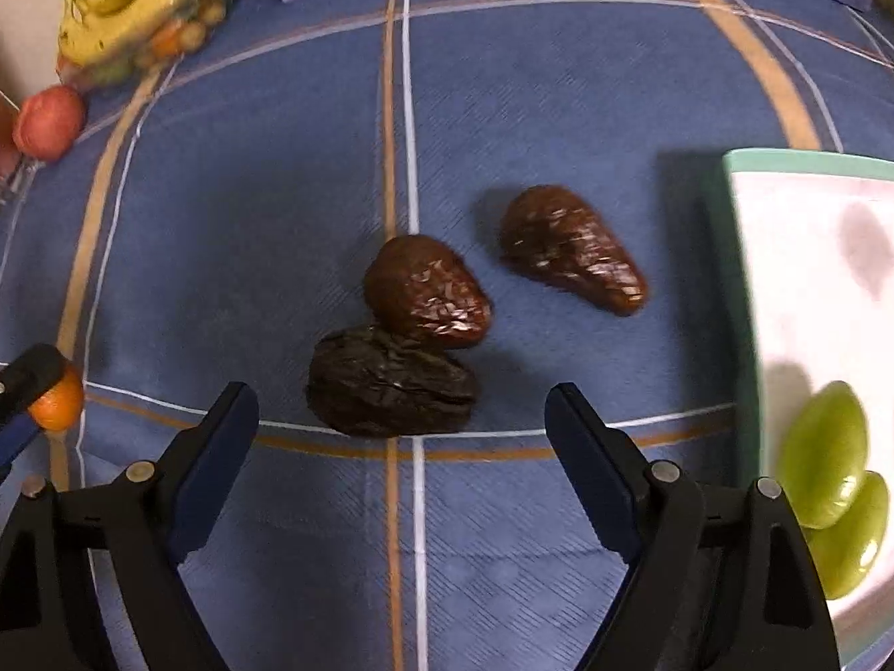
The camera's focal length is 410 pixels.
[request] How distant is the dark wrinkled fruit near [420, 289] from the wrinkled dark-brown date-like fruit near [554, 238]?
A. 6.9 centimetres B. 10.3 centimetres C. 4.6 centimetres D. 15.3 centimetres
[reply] C. 4.6 centimetres
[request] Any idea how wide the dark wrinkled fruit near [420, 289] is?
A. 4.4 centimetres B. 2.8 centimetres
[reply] A. 4.4 centimetres
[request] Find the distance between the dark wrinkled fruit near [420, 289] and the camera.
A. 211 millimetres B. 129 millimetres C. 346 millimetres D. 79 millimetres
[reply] B. 129 millimetres
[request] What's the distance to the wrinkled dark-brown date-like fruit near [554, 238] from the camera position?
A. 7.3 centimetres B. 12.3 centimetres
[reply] B. 12.3 centimetres
